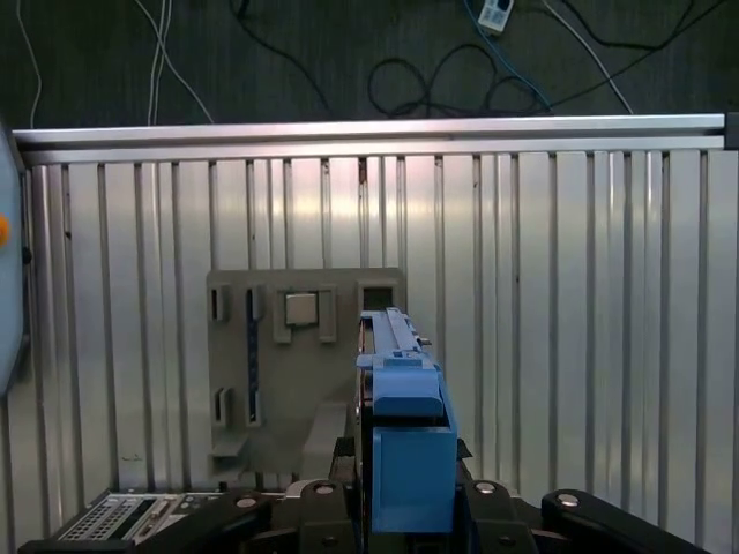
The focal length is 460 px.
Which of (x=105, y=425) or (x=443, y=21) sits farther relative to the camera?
(x=443, y=21)

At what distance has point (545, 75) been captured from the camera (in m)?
1.31

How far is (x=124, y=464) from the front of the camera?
1.633ft

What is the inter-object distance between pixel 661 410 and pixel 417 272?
0.996 feet

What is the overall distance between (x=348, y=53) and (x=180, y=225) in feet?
3.39

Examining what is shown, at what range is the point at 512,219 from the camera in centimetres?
48.7

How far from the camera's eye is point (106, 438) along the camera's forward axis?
498 millimetres

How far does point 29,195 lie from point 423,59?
1.12 meters

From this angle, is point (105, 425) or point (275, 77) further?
point (275, 77)

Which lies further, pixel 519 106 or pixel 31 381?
pixel 519 106

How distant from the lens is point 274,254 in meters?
0.49

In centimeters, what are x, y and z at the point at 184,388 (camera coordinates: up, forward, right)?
(-11.6, 49.7, -19.9)

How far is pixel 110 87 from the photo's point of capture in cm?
134.1

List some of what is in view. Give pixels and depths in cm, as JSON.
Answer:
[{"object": "disk", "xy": [398, 394], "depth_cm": 11.5}]

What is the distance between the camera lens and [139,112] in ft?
4.40

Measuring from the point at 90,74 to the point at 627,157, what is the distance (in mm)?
1474

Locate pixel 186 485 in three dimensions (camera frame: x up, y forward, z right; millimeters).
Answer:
(-223, 499, -198)

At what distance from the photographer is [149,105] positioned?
1339 millimetres
